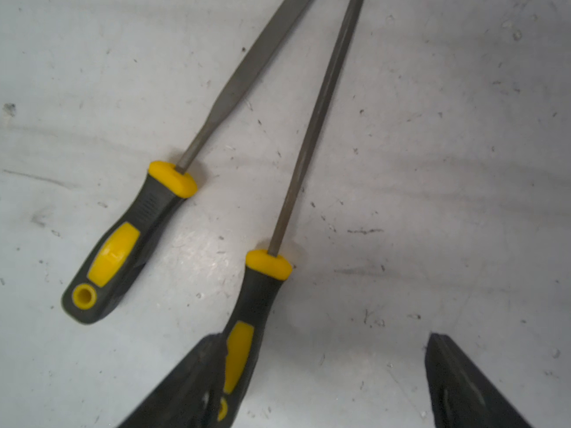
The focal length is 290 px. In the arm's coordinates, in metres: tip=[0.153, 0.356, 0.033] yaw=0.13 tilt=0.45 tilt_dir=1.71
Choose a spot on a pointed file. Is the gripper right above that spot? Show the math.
Pointed file: at (259, 298)
Spot straight below the gripper: (329, 321)
Gap right in the picture ≈ -0.024 m
Gap up in the picture ≈ 0.013 m
Picture right, in the arm's axes = (cos(yaw), sin(yaw)) = (cos(0.13), sin(0.13)) = (0.992, 0.130)
Picture up, in the arm's axes = (-sin(yaw), cos(yaw)) = (-0.130, 0.992)
Move = gap right × picture right + gap up × picture up = -0.024 × (0.992, 0.130) + 0.013 × (-0.130, 0.992) = (-0.025, 0.010) m
Goal = tip + move = (0.153, 0.356) + (-0.025, 0.010) = (0.128, 0.366) m
Length of the move = √((-0.025)² + 0.010²) = 0.027 m
Lined up (within 0.02 m)? 0.027 ≥ 0.02, so no
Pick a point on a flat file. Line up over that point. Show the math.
Flat file: at (122, 248)
Spot straight below the gripper: (329, 321)
Gap right in the picture ≈ -0.071 m
Gap up in the picture ≈ 0.028 m
Picture right, in the arm's axes = (cos(yaw), sin(yaw)) = (cos(0.13), sin(0.13)) = (0.992, 0.130)
Picture up, in the arm's axes = (-sin(yaw), cos(yaw)) = (-0.130, 0.992)
Move = gap right × picture right + gap up × picture up = -0.071 × (0.992, 0.130) + 0.028 × (-0.130, 0.992) = (-0.074, 0.019) m
Goal = tip + move = (0.153, 0.356) + (-0.074, 0.019) = (0.079, 0.375) m
Length of the move = √((-0.074)² + 0.019²) = 0.076 m
Already lined up (within 0.02 m)? 0.076 ≥ 0.02, so no
